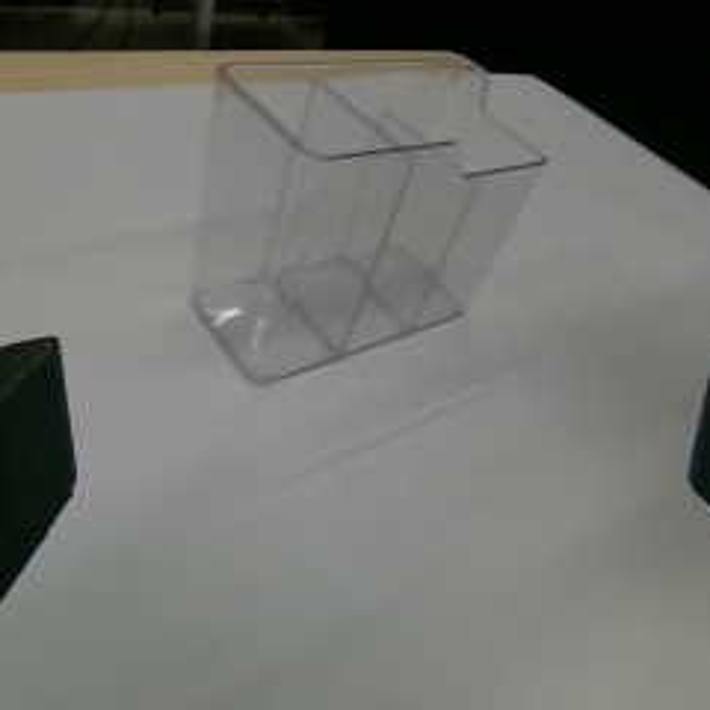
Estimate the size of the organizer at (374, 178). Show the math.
Actual size: about 12.9 cm
Opposite edges: (202, 223), (510, 223)
Size in the image = 510 - 202 = 308 px
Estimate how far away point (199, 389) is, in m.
0.247
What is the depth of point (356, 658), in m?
0.190
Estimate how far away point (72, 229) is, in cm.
29.3
